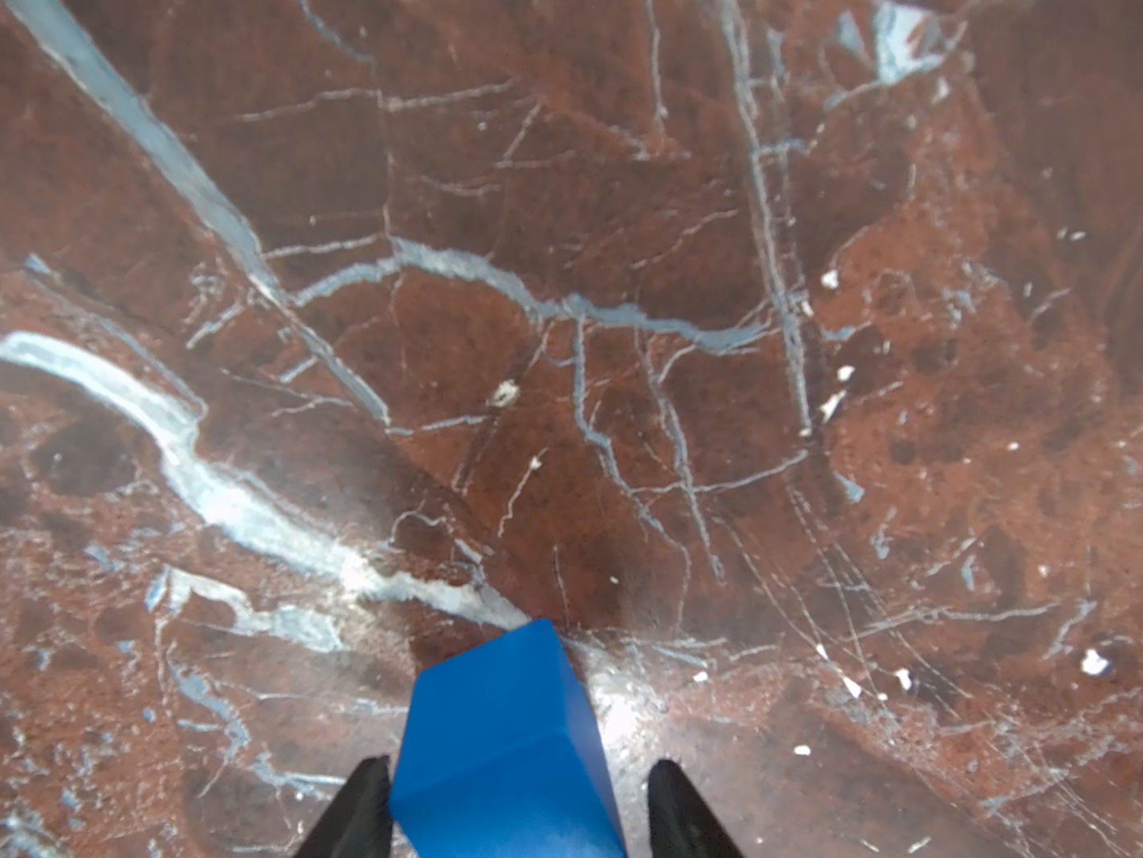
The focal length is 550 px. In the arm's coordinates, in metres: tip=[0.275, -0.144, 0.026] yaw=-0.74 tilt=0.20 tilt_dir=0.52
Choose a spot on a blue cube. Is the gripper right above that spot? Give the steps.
Blue cube: pixel (499, 797)
Spot straight below the gripper: (521, 799)
Error right in the image ~ -0.004 m
Error up in the image ~ 0.010 m
Image right, in the arm's axes = (cos(yaw), sin(yaw)) = (cos(-0.74), sin(-0.74)) = (0.738, -0.674)
Image up, in the arm's axes = (-sin(yaw), cos(yaw)) = (0.674, 0.738)
Move = error right * image right + error up * image up = -0.004 * (0.738, -0.674) + 0.010 * (0.674, 0.738) = (0.004, 0.010) m
New position = tip + move = (0.275, -0.144) + (0.004, 0.010) = (0.279, -0.134) m
Distance to move = sqrt(0.004**2 + 0.010**2) = 0.011 m
Lined up (within 0.02 m)? 0.011 < 0.02, so yes
